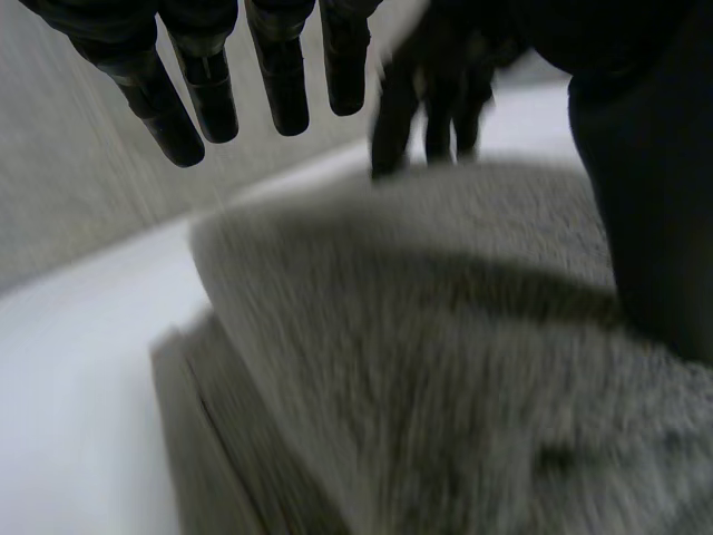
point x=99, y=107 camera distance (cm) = 49.3
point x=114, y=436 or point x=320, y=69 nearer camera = point x=114, y=436
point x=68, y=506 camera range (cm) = 18.0
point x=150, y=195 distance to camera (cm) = 54.4
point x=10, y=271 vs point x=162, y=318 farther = point x=10, y=271
